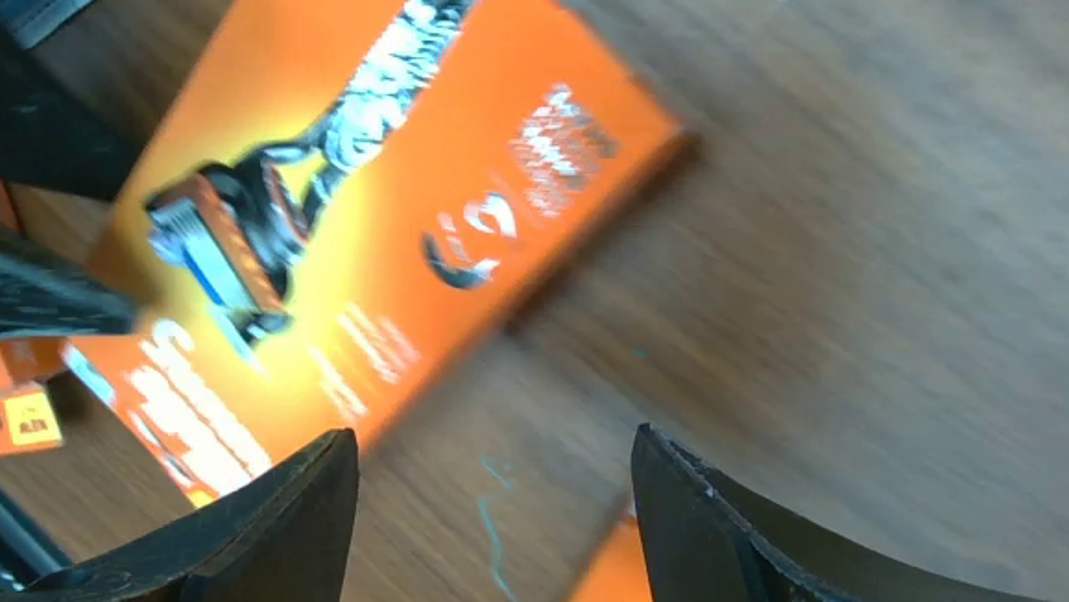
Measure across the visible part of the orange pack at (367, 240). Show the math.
Real size ≈ 9.8 cm
Edge pixels: (197, 66), (467, 343)
Size in pixels = √((467 − 197)² + (343 − 66)²) = 387 px
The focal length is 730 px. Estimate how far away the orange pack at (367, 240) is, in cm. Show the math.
Distance = focal length × real size / size in pixels = 730 × 9.8 / 387 = 18.5 cm
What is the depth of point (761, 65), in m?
0.161
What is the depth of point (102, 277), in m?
0.216
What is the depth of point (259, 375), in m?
0.207
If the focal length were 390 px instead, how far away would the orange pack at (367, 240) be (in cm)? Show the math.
Distance = focal length × real size / size in pixels = 390 × 9.8 / 387 = 9.9 cm
